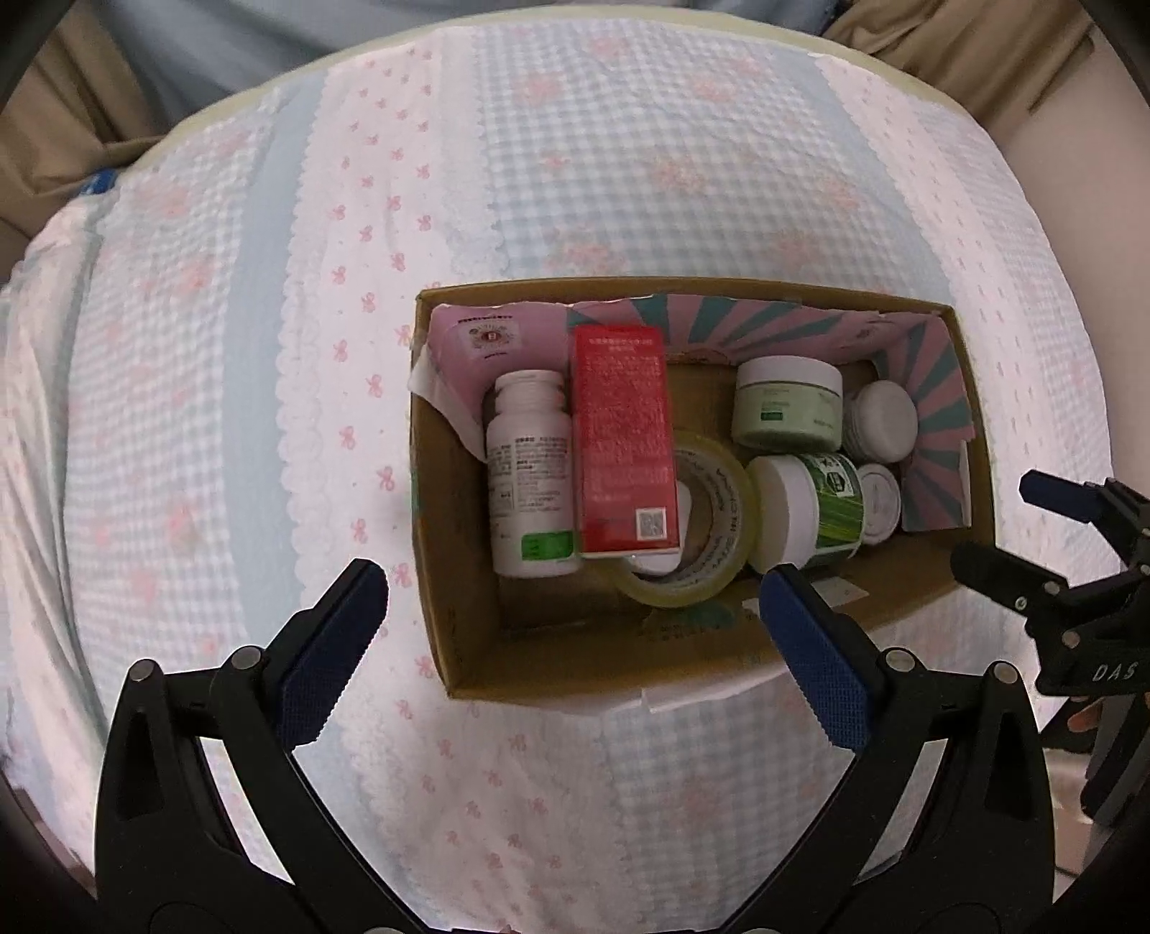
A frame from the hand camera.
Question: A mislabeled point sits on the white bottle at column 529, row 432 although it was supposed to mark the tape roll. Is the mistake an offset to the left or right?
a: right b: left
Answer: b

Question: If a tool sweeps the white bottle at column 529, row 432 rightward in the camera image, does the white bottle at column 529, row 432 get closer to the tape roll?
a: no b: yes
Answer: b

